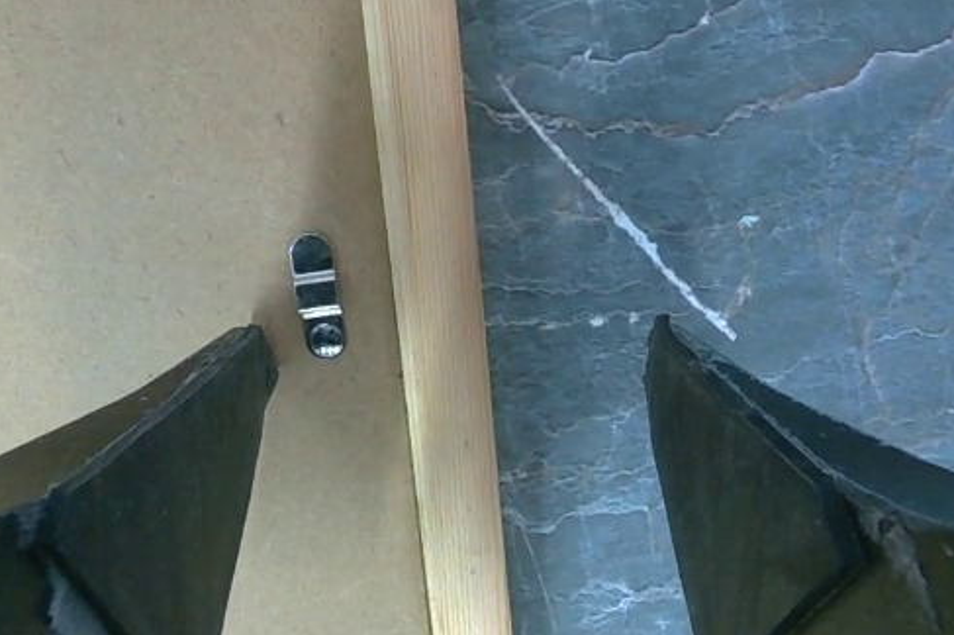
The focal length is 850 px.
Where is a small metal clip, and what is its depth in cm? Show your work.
Position in the image: (310, 249)
Endpoints: (305, 233), (330, 356)
Size in the image = √((330 − 305)² + (356 − 233)²) = 126 px
Real size ≈ 2.4 cm
Depth = focal length × real size ÷ size in the image = 850 × 2.4 ÷ 126 = 16.2 cm
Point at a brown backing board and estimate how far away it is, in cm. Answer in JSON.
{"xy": [2, 83], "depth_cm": 15.1}
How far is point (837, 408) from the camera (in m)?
0.173
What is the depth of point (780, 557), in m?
0.085
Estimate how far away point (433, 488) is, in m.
0.163
